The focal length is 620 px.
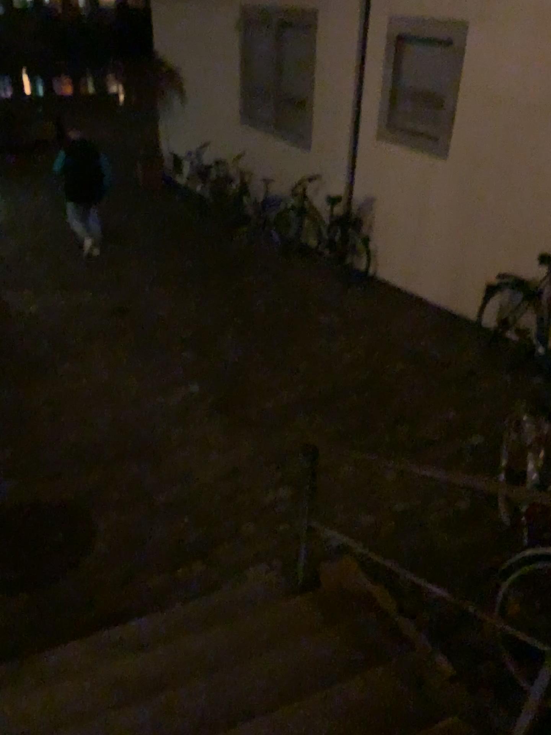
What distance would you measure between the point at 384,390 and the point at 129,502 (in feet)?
7.13

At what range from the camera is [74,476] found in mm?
3953

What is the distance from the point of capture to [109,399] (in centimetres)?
477

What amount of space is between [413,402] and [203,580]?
7.33ft

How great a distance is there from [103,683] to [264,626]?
2.22 feet

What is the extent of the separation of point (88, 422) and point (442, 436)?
2.52 metres

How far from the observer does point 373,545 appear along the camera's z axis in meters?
3.44

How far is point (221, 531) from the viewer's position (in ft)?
11.6

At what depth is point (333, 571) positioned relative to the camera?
9.67 feet

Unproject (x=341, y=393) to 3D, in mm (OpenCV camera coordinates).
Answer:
(528, 265, 4844)

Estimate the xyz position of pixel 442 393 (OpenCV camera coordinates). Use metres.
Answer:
(1.30, 0.26, 4.79)

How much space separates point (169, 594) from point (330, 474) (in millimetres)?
1327

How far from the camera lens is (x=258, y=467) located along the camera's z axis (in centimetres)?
404

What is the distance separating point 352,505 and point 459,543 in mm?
644

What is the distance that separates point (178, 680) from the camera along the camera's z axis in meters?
2.32

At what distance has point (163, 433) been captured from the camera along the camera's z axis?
173 inches

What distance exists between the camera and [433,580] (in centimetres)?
321

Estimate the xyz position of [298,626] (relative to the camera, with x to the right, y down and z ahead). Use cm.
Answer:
(10, 113, 261)
